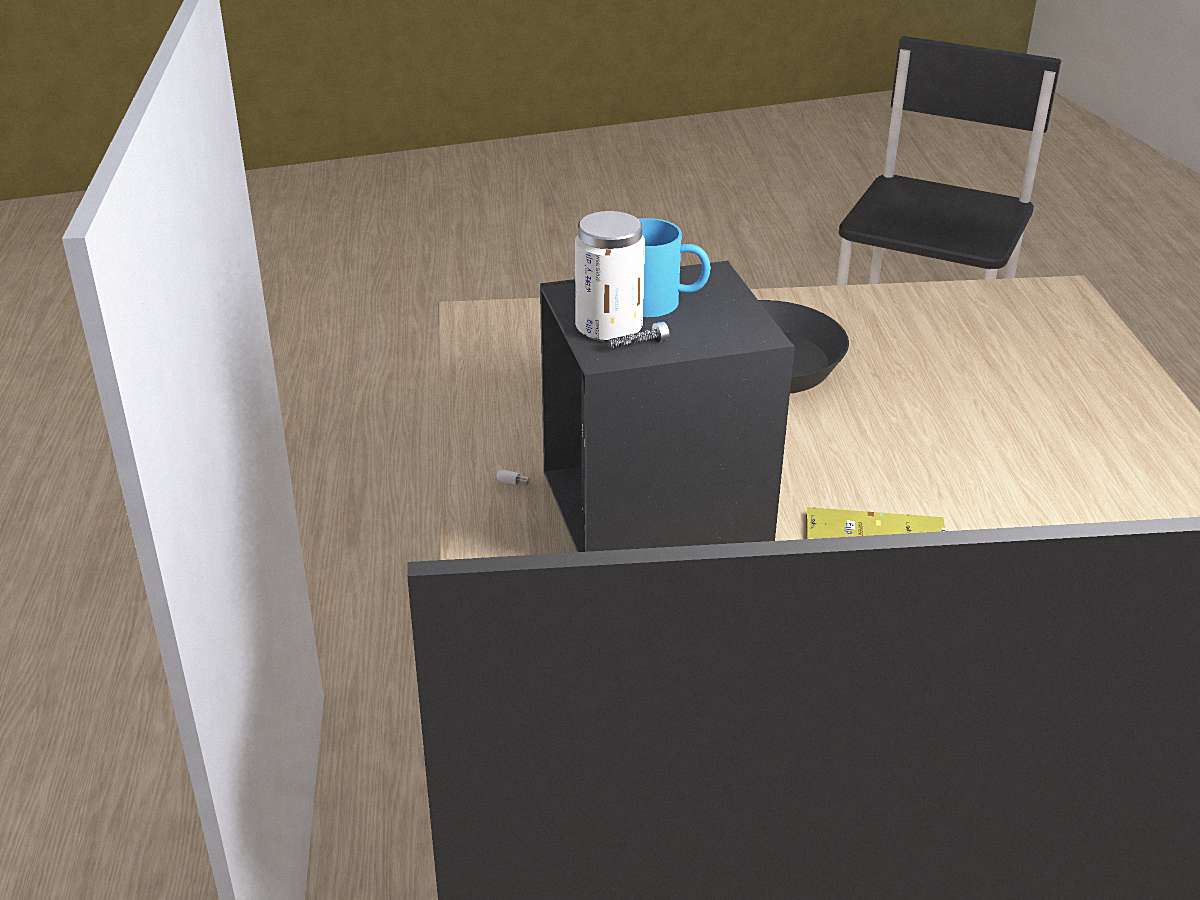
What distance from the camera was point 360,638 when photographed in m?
2.931

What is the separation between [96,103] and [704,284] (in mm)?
3703

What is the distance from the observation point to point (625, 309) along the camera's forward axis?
61.81 inches

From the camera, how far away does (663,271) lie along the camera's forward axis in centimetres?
161.5

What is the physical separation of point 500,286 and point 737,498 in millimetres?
2674

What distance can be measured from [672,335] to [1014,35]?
15.735 feet

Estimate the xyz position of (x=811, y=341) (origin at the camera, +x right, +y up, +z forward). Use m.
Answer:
(0.338, 0.173, 2.175)

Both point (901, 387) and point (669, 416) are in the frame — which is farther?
point (901, 387)

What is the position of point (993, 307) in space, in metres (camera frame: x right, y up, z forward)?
(0.659, 0.239, 2.282)

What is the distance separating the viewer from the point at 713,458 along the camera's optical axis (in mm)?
1651

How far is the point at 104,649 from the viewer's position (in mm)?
2897

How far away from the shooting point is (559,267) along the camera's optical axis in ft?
14.349

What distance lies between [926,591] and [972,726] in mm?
200

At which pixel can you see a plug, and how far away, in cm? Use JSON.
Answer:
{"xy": [512, 478], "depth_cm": 184.9}

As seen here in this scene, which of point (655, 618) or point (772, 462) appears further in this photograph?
point (772, 462)

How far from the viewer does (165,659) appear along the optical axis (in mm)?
1525

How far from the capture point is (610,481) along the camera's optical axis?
1628 millimetres
